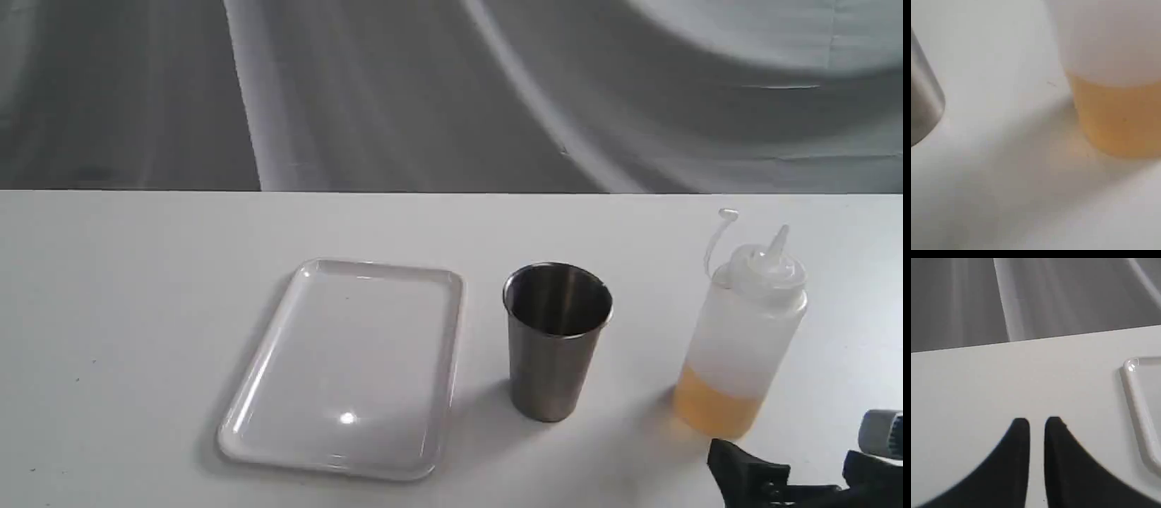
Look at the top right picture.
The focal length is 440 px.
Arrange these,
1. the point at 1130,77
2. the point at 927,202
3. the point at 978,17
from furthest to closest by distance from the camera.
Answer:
the point at 978,17
the point at 927,202
the point at 1130,77

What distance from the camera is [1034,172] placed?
23.0cm

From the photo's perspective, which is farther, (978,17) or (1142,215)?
(978,17)

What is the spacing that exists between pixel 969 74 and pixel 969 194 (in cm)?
9.3

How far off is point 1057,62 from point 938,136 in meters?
0.085

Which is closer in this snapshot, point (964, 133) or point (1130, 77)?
point (1130, 77)

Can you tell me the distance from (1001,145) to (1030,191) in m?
0.036

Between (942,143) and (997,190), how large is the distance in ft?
0.165

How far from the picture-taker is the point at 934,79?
0.256 m

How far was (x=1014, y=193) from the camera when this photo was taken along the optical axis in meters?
0.225

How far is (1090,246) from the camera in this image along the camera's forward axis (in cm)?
19.7

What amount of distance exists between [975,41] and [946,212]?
135mm

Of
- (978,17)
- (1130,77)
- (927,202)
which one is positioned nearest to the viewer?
(1130,77)

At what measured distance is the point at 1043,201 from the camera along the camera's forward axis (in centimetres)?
21.8

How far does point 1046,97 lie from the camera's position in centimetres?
26.5

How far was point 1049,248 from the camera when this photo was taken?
0.201 m

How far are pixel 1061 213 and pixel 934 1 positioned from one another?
0.228 meters

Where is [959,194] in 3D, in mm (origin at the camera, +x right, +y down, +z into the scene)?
(-38, 35, 232)

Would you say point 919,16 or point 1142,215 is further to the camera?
point 919,16

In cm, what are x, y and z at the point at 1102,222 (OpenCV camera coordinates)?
(3.1, 4.5, 20.3)

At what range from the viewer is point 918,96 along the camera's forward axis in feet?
0.796

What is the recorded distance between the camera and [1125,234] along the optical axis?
0.196 m

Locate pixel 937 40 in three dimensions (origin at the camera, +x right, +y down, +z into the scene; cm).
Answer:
(-7.0, -6.0, 32.7)
